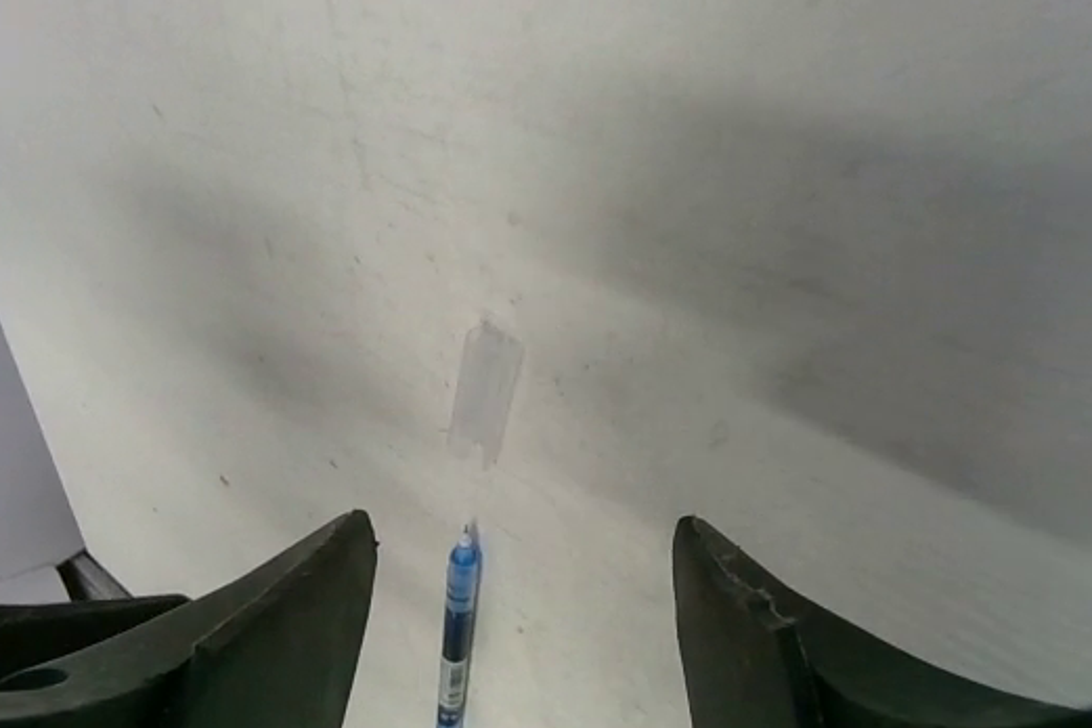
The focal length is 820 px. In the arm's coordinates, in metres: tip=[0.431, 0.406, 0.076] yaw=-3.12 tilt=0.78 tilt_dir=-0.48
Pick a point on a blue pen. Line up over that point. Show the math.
Blue pen: pixel (464, 559)
Where the gripper would land: (689, 423)
Gap right in the picture ≈ -0.074 m
Gap up in the picture ≈ -0.076 m
Picture right, in the arm's axes = (cos(yaw), sin(yaw)) = (cos(-3.12), sin(-3.12)) = (-1.000, -0.022)
Picture up, in the arm's axes = (-sin(yaw), cos(yaw)) = (0.022, -1.000)
Move = gap right × picture right + gap up × picture up = -0.074 × (-1.000, -0.022) + (-0.076) × (0.022, -1.000) = (0.072, 0.078) m
New position = tip + move = (0.431, 0.406) + (0.072, 0.078) = (0.503, 0.484) m
Distance to move = √(0.072² + 0.078²) = 0.106 m
Lined up before moving (within 0.02 m)? 0.106 ≥ 0.02, so no
